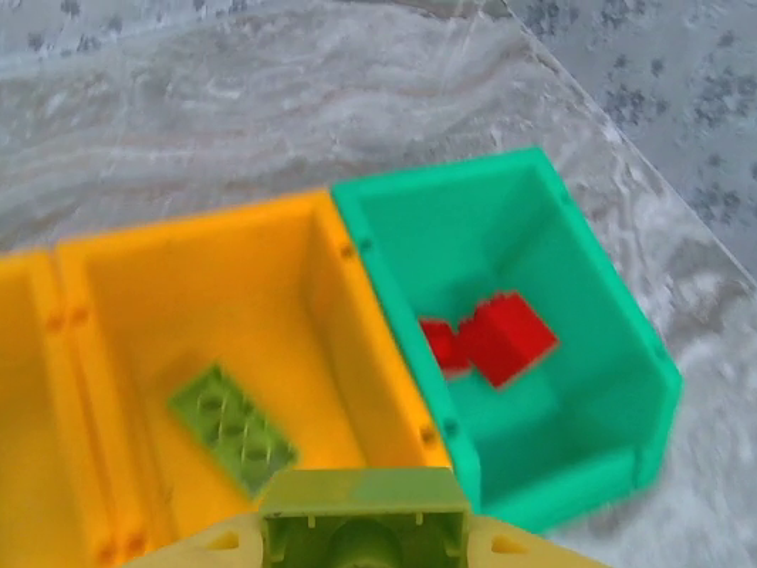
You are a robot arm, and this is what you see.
| the red lego seen at x=506, y=337 width estimate | 0.042 metres |
| length estimate for the green container seen at x=558, y=443 | 0.183 metres |
| est. distance the red lego seen at x=506, y=337 to the green container seen at x=558, y=443 | 0.072 metres |
